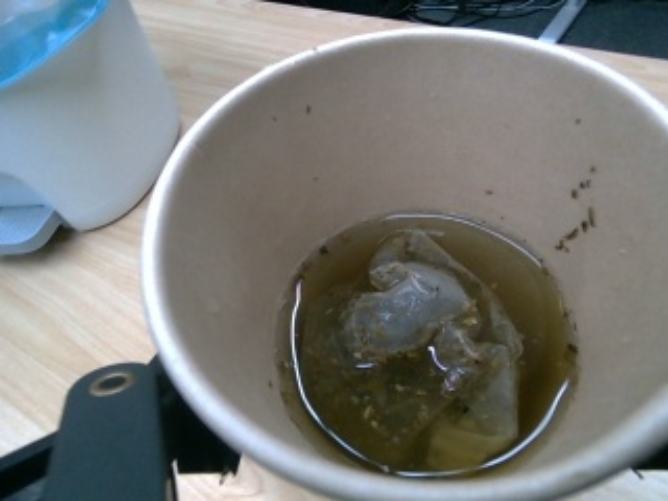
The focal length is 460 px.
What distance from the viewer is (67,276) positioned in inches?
13.87

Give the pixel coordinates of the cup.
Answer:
[443, 259]

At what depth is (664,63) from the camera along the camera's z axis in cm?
40.2

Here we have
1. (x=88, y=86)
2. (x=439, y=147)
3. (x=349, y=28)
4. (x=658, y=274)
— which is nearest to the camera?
(x=658, y=274)

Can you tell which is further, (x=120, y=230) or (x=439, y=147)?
(x=120, y=230)

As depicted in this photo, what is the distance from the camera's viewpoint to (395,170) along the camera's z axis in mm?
134

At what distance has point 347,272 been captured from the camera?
0.15m

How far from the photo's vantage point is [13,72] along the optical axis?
272 millimetres

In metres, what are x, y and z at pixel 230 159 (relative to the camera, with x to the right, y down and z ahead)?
(-0.020, -0.018, 0.092)

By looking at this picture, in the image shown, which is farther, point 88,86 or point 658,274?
point 88,86

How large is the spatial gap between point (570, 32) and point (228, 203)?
6.607 feet

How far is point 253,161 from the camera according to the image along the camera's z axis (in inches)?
3.83

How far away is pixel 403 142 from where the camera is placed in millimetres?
125

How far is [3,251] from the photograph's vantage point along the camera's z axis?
0.34 metres

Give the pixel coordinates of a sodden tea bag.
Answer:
(418, 345)

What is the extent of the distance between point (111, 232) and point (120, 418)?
347 mm

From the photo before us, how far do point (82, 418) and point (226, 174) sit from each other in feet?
0.16

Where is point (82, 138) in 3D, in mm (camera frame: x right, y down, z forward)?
(-174, -78, 329)

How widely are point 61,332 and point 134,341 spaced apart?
5.6 cm
